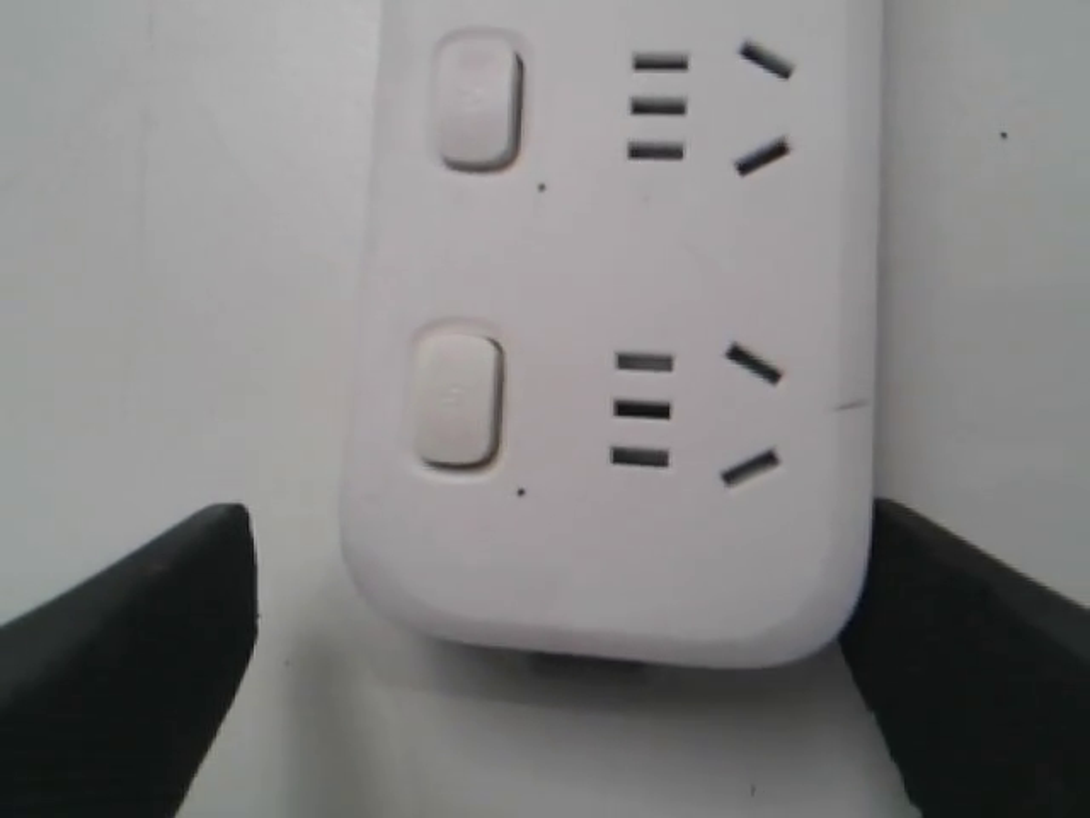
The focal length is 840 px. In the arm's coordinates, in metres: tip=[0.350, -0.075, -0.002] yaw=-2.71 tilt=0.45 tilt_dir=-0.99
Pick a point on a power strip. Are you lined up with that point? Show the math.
Power strip: pixel (615, 416)
Spot straight below the gripper: (553, 594)
Gap right in the image ~ 0.009 m
Gap up in the image ~ 0.024 m
Image right, in the arm's axes = (cos(yaw), sin(yaw)) = (cos(-2.71), sin(-2.71)) = (-0.908, -0.418)
Image up, in the arm's axes = (-sin(yaw), cos(yaw)) = (0.418, -0.908)
Move = gap right * image right + gap up * image up = 0.009 * (-0.908, -0.418) + 0.024 * (0.418, -0.908) = (0.002, -0.026) m
New position = tip + move = (0.350, -0.075) + (0.002, -0.026) = (0.352, -0.101) m
Distance to move = sqrt(0.002**2 + (-0.026)**2) = 0.026 m
Lined up (within 0.02 m)? 0.026 >= 0.02, so no
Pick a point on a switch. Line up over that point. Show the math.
Switch: pixel (479, 67)
Spot straight below the gripper: (553, 594)
Gap right in the image ~ -0.010 m
Gap up in the image ~ 0.075 m
Image right, in the arm's axes = (cos(yaw), sin(yaw)) = (cos(-2.71), sin(-2.71)) = (-0.908, -0.418)
Image up, in the arm's axes = (-sin(yaw), cos(yaw)) = (0.418, -0.908)
Move = gap right * image right + gap up * image up = -0.010 * (-0.908, -0.418) + 0.075 * (0.418, -0.908) = (0.040, -0.064) m
New position = tip + move = (0.350, -0.075) + (0.040, -0.064) = (0.390, -0.139) m
Distance to move = sqrt(0.040**2 + (-0.064)**2) = 0.075 m
Lined up before moving (within 0.02 m)? 0.075 >= 0.02, so no
